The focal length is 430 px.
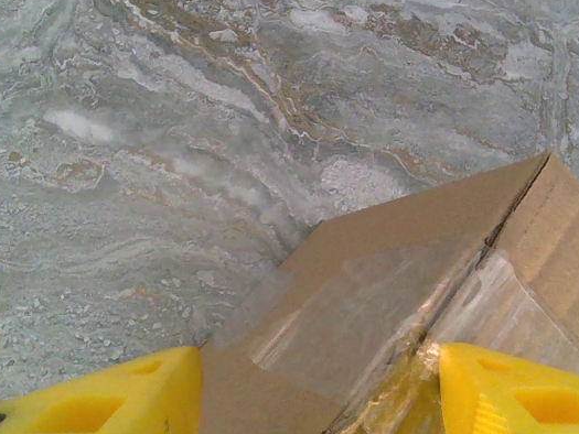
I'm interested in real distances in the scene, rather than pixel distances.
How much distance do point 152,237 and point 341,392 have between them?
16.5 cm

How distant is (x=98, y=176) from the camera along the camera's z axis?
22.9 cm

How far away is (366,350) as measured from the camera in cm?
9.9

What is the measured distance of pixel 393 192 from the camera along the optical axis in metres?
0.280

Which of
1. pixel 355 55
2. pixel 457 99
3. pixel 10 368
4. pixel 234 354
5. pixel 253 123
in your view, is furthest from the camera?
pixel 457 99

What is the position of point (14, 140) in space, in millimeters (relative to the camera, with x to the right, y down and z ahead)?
(-137, -38, 220)

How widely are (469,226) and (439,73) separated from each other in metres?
0.231

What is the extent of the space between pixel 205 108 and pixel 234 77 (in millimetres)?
27

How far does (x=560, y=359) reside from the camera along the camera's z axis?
0.099 m

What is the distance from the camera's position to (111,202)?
0.230 m

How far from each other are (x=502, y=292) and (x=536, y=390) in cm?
3.1

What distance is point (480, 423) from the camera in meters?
0.069

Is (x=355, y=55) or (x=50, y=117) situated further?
(x=355, y=55)

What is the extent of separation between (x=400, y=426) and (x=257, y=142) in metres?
0.194

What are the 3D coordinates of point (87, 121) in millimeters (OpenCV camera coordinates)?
(-106, -50, 231)

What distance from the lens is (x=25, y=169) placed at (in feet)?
0.721

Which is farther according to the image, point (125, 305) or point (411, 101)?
point (411, 101)

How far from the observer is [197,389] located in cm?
9.4

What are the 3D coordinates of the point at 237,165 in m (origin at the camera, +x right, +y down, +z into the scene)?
(-0.030, -0.030, 0.251)

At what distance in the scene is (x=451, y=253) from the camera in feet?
0.334

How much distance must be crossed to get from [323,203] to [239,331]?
0.096 metres

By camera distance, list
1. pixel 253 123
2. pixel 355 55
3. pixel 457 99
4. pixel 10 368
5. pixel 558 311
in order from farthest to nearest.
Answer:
pixel 457 99 > pixel 355 55 > pixel 253 123 > pixel 10 368 > pixel 558 311

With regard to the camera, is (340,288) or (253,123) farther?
(253,123)
